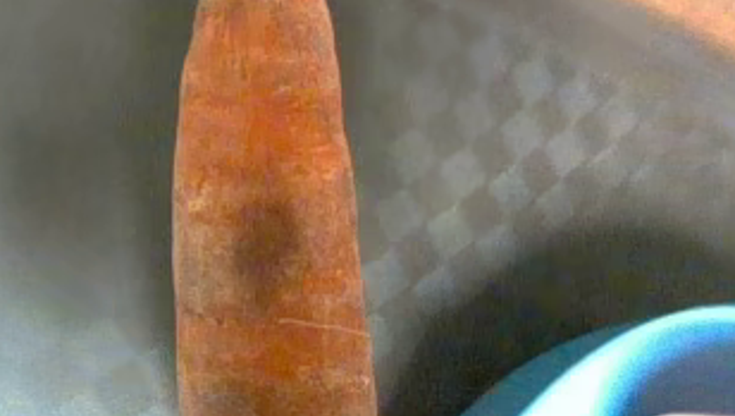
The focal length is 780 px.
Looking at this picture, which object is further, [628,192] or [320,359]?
[628,192]

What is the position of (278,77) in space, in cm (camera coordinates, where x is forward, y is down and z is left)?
(9.3, -1.6, 1.1)

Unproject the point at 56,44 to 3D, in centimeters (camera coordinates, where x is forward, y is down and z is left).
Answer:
(17.1, -3.8, 7.2)

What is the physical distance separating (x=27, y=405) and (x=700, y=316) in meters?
0.163

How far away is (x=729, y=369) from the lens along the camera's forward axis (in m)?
0.237

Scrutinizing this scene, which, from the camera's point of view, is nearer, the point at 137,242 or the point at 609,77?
the point at 137,242

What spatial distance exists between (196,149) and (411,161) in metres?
0.129

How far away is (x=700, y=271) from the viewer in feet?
0.892

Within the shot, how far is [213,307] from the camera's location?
0.283ft

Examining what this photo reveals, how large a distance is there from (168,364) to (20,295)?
1.52 inches

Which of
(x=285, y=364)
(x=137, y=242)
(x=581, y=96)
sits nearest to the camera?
(x=285, y=364)

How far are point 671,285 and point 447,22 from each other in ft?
0.381

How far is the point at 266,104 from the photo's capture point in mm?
92

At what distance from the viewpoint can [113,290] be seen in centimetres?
17.6

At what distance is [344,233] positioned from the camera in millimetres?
93

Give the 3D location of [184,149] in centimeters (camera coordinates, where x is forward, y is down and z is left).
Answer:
(9.4, -0.7, 2.3)

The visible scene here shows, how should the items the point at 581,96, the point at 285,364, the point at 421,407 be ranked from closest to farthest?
1. the point at 285,364
2. the point at 421,407
3. the point at 581,96

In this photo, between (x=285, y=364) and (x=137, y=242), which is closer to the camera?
(x=285, y=364)

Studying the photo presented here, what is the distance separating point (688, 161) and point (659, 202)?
19 mm

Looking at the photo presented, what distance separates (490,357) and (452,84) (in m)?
0.079

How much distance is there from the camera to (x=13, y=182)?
165 millimetres

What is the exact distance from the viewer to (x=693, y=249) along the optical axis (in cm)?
27.0

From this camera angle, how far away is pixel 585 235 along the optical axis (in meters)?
0.248
